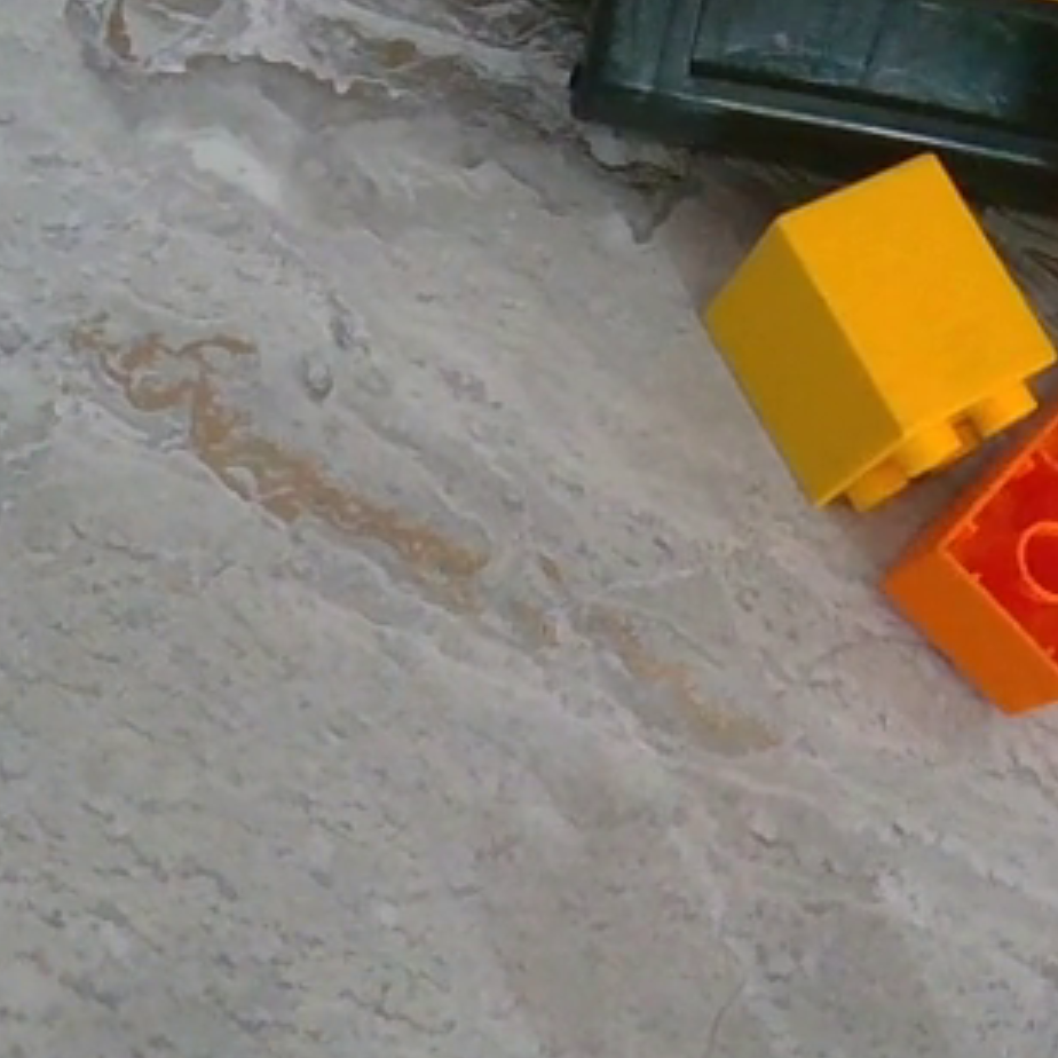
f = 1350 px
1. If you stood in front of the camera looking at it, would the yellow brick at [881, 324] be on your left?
Yes
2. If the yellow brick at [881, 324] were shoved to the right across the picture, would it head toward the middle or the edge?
The edge
